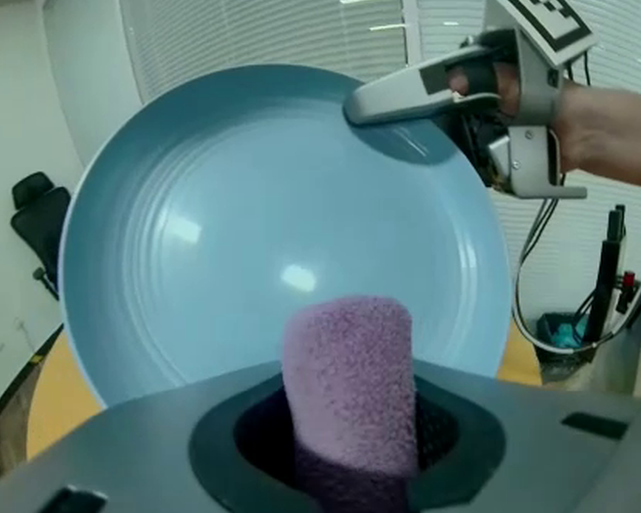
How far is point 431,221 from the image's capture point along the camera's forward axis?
0.168 meters

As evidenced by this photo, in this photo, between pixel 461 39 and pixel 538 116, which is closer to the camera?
pixel 538 116

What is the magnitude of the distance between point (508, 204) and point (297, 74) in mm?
701

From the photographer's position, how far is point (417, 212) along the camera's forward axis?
0.169 metres

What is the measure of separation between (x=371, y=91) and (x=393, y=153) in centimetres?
4.8

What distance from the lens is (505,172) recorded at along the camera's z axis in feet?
0.418

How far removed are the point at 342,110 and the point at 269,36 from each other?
2.254 feet

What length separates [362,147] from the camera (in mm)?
163

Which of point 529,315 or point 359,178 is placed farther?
point 529,315

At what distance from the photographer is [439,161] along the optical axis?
6.00 inches

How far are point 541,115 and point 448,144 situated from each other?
0.068m

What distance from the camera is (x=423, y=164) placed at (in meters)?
0.157

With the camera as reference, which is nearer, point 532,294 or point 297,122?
point 297,122

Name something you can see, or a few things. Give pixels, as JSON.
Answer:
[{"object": "plate", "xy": [226, 234]}, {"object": "cloth", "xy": [352, 373]}]

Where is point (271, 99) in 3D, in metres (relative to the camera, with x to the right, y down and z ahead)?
(-0.038, -0.113, 0.148)

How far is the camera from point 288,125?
0.528 feet

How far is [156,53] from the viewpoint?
645 mm

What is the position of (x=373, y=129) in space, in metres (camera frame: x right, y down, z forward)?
(0.038, -0.095, 0.157)
